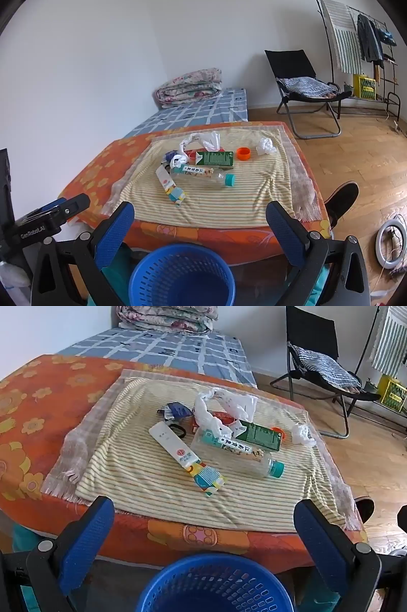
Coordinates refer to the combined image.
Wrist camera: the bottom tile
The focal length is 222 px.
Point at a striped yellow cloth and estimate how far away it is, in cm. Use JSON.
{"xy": [237, 491], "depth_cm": 39.3}
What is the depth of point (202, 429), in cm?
42.6
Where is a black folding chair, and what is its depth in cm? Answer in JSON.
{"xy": [310, 330], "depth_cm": 156.4}
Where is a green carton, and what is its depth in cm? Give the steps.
Position in the image: (260, 435)
Edge pixels: (228, 425), (281, 443)
Size in the image = √((281 − 228)² + (443 − 425)²) = 56 px
Real size ≈ 11.7 cm
Distance = focal length × real size ÷ size in the image = 222 × 11.7 ÷ 56 = 46.4 cm
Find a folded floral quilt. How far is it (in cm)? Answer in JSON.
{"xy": [169, 311], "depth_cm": 138.9}
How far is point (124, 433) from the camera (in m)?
0.445
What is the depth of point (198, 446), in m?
0.457
